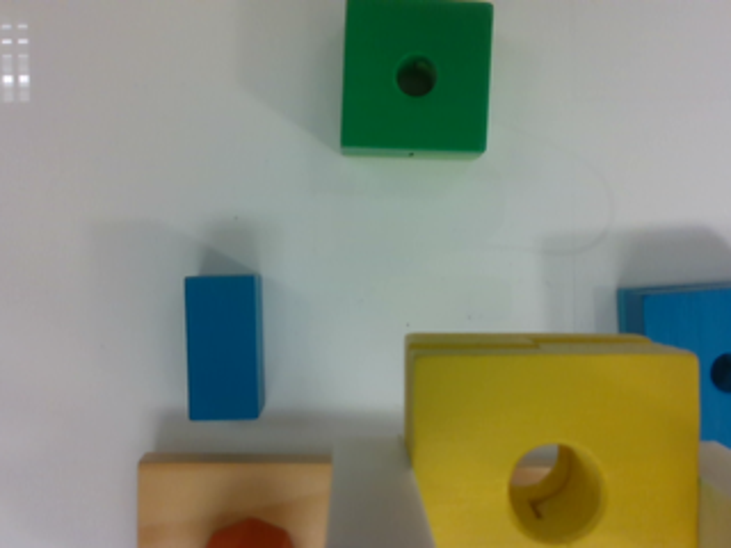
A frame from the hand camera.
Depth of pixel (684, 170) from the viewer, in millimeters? 317 mm
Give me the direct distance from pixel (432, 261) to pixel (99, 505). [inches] 7.4 in
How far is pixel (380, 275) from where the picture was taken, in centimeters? 31.8 cm
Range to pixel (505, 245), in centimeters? 31.8 cm
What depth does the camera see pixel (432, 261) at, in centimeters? 31.8 cm
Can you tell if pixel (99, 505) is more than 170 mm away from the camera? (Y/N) Y
